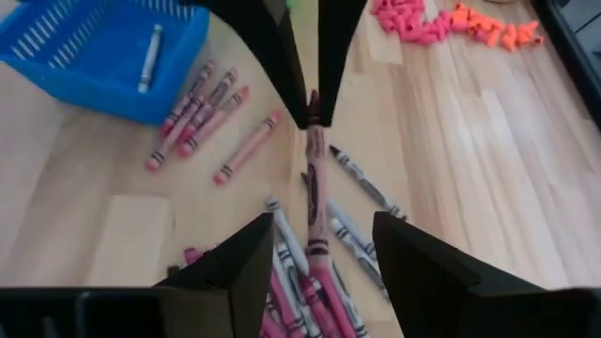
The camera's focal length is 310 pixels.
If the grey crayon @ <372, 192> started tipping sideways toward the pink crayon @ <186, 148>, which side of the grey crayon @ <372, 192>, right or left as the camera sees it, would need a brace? Left.
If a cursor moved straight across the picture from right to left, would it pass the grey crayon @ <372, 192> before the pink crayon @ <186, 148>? Yes.
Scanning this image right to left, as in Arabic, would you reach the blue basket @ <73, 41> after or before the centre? After.
